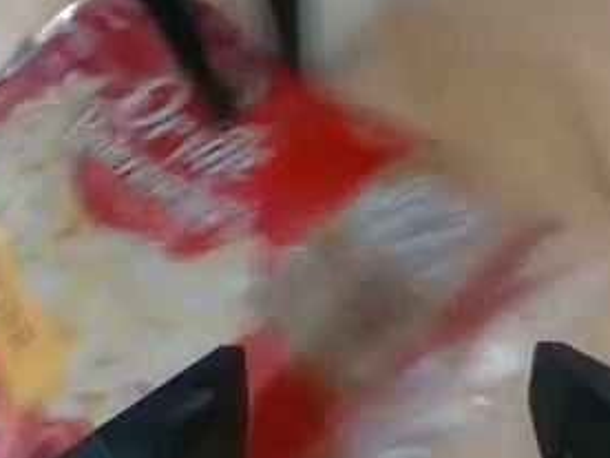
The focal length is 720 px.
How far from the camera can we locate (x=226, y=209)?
0.154 metres

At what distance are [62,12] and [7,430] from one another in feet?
0.515

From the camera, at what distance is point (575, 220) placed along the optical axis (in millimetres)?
122

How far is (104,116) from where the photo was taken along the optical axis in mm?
191

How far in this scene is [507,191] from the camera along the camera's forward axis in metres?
0.131

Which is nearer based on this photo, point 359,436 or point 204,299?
point 359,436

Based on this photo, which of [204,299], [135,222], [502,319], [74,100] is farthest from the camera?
[74,100]

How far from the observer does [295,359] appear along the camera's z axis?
12.9 cm

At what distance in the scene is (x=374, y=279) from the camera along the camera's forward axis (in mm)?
131

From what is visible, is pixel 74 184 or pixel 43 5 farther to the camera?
pixel 43 5

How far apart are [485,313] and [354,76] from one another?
0.070 meters

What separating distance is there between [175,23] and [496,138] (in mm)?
74

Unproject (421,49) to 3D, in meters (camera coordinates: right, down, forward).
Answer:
(0.026, -0.040, 0.161)

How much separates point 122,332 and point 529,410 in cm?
8.4

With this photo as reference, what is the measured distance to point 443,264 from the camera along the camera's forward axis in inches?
5.04

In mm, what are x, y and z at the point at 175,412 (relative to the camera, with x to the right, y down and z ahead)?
(-15, 21, 81)

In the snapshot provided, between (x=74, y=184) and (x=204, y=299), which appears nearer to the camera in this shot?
(x=204, y=299)

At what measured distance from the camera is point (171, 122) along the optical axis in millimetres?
176

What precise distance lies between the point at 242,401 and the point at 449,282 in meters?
0.048

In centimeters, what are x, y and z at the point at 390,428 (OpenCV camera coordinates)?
(1.4, 3.4, 11.9)

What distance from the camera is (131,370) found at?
144 millimetres

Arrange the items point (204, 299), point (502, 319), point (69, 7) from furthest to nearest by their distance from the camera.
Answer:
point (69, 7) > point (204, 299) > point (502, 319)

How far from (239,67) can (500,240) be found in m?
0.081
